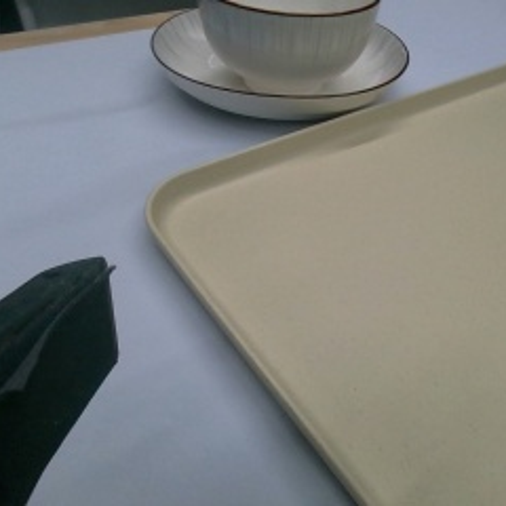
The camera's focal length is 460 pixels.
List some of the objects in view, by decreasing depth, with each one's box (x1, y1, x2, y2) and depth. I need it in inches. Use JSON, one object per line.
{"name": "white saucer", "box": [152, 11, 409, 120], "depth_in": 13.5}
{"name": "white cup", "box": [198, 0, 380, 95], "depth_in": 10.2}

